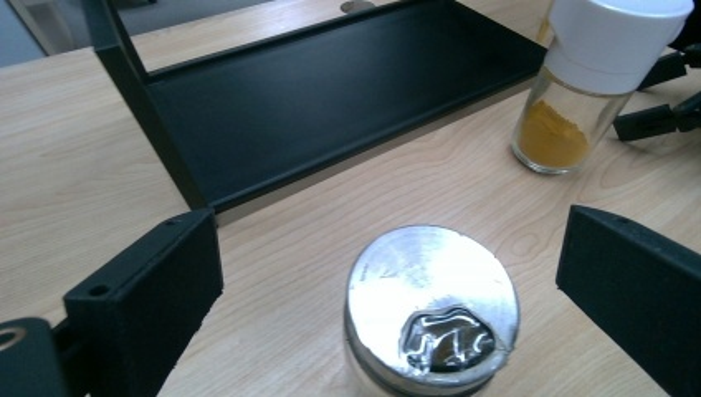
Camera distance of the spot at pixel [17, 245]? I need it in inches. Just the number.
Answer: 8.0
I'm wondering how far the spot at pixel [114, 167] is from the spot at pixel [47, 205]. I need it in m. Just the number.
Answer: 0.044
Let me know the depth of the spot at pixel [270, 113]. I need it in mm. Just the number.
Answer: 278
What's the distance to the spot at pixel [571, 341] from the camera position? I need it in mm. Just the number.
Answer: 169
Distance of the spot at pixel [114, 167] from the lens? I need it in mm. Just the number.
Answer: 247
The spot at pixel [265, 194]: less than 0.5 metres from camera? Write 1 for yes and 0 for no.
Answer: 1
